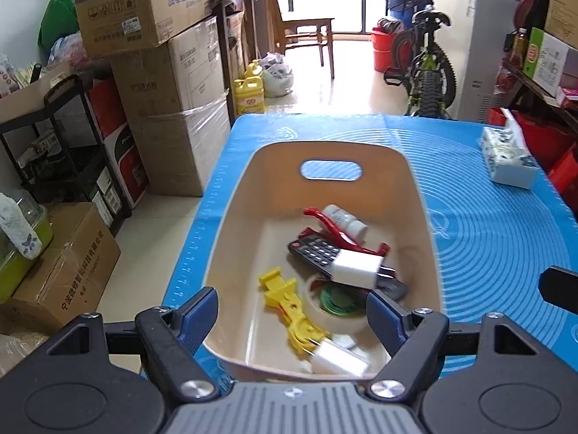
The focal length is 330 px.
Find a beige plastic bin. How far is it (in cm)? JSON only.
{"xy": [263, 217], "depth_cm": 45.0}
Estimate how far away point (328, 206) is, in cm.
43.4
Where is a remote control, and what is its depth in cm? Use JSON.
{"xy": [311, 247], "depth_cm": 40.0}
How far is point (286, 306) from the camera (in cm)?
34.6
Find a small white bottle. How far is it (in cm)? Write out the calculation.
Location: (343, 220)
Edge pixels: (326, 206), (364, 235)
Apparent span = sqrt((364 - 326)**2 + (235 - 206)**2) = 48 px
True span ~ 6.4 cm
Distance from the camera = focal length * true span / apparent span = 330 * 6.4 / 48 = 44.0 cm
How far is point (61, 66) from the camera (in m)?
0.72
